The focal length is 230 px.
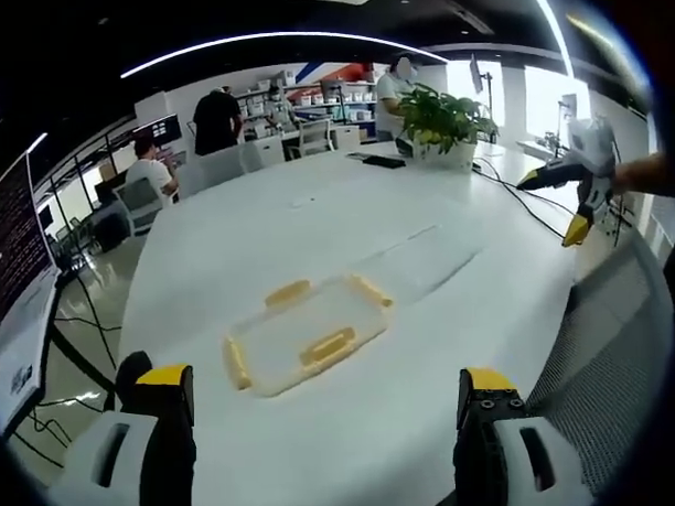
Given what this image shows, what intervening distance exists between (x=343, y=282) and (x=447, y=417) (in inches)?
8.54

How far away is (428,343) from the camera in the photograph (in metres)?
0.23

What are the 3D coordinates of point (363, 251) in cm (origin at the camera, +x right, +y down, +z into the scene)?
(4.2, -0.2, 38.2)

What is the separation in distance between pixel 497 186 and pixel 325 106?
5.07 metres

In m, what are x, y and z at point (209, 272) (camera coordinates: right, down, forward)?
(-0.233, 0.034, 0.378)

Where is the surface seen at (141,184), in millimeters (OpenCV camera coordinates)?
(-1729, -638, 1465)

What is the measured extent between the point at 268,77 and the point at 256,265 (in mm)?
6096

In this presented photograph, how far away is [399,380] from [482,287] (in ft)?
0.61

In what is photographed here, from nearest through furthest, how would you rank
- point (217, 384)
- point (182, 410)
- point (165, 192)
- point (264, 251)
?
point (182, 410) < point (217, 384) < point (264, 251) < point (165, 192)

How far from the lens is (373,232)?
0.43 meters

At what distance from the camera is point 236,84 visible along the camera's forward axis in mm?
4148

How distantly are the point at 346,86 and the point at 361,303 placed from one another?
19.270 ft

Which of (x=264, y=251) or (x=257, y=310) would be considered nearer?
(x=257, y=310)

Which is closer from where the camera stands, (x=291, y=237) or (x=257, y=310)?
(x=257, y=310)

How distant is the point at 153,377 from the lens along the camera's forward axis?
0.07m

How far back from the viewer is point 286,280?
34.1 cm

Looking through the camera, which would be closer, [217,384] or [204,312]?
[217,384]

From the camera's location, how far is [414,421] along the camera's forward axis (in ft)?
0.52

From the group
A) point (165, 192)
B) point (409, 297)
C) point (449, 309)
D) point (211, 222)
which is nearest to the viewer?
point (449, 309)

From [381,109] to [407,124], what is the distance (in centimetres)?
93.0

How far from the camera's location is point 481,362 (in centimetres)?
19.5

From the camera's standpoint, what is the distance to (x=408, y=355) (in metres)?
0.22

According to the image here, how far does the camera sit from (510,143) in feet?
10.14
